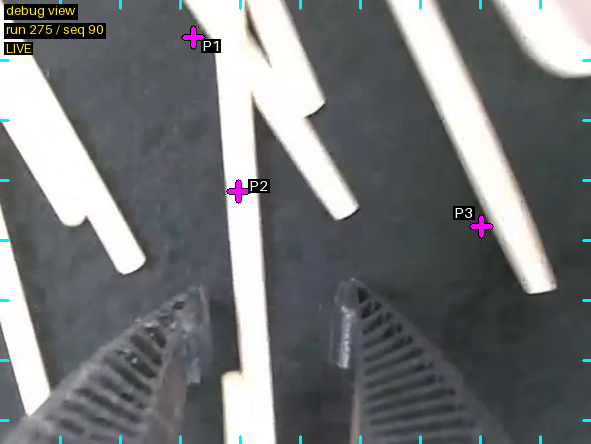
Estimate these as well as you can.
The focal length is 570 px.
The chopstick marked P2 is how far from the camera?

12.5 centimetres

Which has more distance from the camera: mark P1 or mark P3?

mark P3

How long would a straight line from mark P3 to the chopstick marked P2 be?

5.9 centimetres

